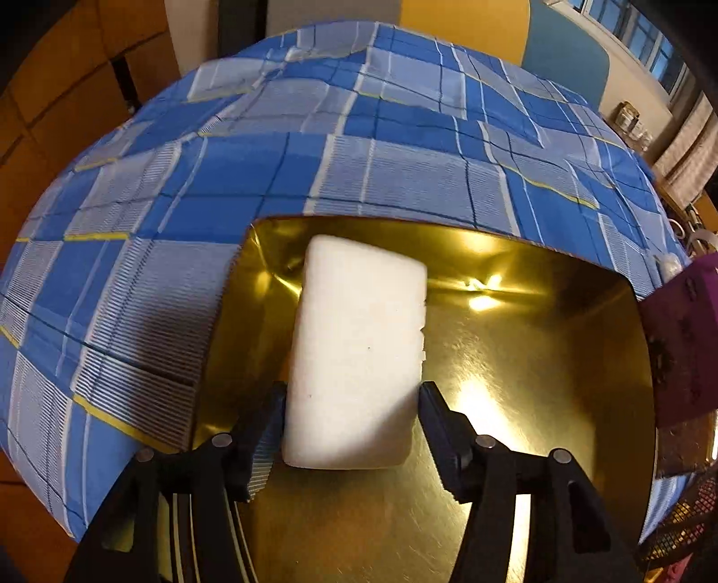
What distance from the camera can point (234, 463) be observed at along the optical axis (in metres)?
0.07

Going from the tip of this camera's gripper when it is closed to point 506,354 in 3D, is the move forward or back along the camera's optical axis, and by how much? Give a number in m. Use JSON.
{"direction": "forward", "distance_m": 0.032}

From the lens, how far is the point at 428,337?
164 mm

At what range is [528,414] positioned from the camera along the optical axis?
14.7 centimetres

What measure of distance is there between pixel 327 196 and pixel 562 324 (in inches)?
8.44

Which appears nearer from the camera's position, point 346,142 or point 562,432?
point 562,432

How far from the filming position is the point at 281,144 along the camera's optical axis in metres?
0.23

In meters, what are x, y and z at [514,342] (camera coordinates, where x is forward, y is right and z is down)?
(0.166, 0.111, 0.020)

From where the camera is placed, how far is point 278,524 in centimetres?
11.7

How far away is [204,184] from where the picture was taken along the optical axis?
0.690 feet

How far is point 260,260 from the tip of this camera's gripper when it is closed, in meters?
0.09

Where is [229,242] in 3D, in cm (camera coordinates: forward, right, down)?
(18.9, -9.3, -5.4)

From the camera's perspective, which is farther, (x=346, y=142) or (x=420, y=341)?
(x=346, y=142)

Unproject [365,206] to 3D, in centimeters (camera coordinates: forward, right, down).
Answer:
(20.2, 1.0, -8.2)

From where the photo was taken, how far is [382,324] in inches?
4.39

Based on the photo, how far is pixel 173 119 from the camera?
11.02 inches

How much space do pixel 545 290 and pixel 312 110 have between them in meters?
0.31

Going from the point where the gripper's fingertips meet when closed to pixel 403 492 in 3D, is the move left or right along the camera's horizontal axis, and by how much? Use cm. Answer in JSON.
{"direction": "right", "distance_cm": 2.8}

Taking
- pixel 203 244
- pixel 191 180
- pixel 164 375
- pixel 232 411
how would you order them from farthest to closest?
pixel 191 180 → pixel 203 244 → pixel 164 375 → pixel 232 411

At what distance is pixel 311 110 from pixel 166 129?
225 mm

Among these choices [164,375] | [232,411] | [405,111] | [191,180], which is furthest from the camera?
[405,111]

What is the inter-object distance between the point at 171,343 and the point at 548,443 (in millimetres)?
267

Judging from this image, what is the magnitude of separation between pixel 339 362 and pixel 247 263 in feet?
0.24

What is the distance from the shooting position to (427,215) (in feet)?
0.66

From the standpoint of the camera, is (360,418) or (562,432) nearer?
(360,418)

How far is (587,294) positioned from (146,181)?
0.44 m

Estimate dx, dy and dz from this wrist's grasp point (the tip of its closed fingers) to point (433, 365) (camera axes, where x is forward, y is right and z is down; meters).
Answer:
(0.027, 0.048, -0.004)
